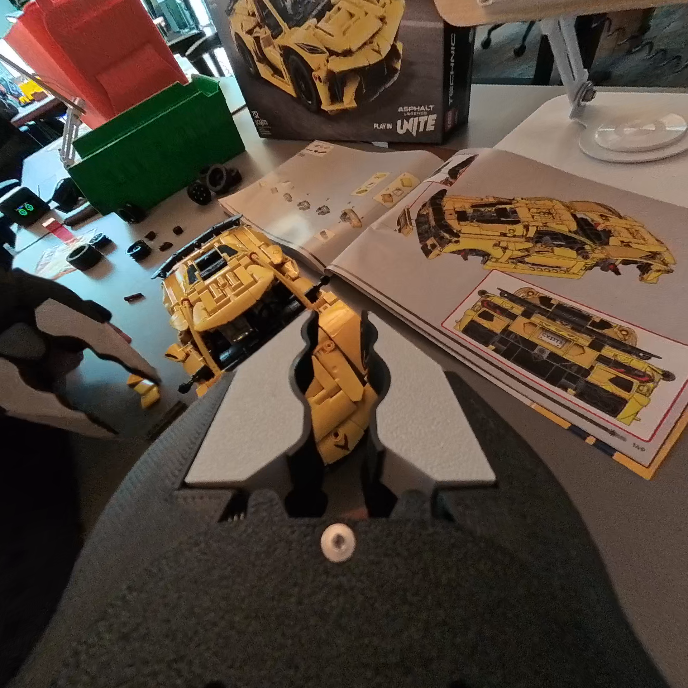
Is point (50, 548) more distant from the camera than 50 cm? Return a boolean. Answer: false
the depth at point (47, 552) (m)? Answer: 0.20 m
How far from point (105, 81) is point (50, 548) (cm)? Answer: 112 cm
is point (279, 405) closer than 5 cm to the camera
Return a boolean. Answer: false
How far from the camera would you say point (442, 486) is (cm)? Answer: 6 cm
